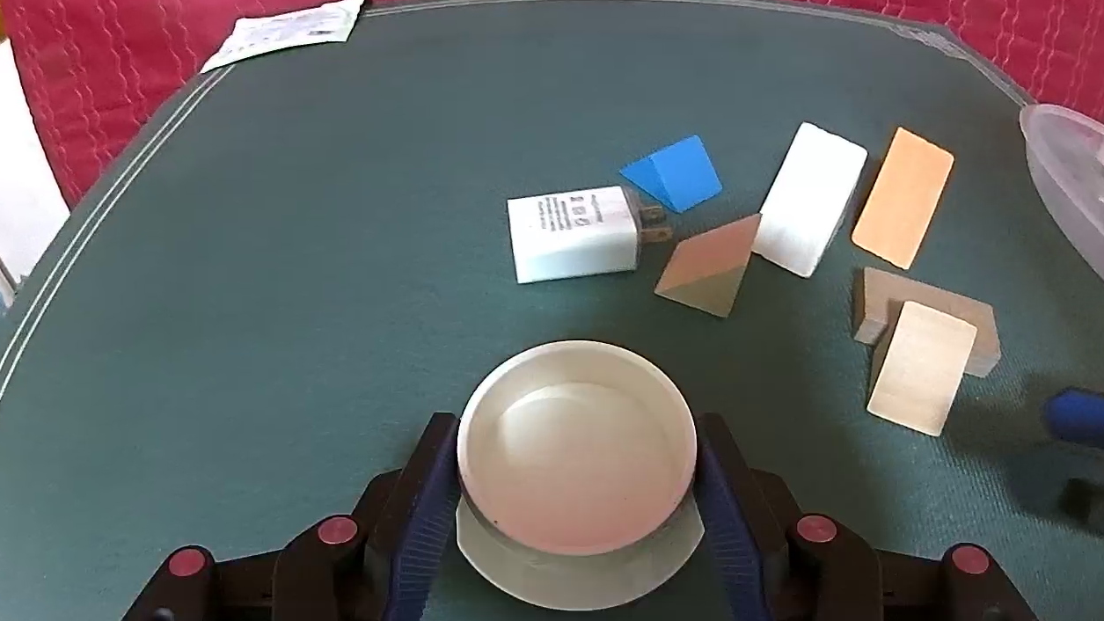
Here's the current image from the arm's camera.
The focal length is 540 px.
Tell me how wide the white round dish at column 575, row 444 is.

roughly 1.9 in

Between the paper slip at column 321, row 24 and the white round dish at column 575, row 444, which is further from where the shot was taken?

Looks like the paper slip.

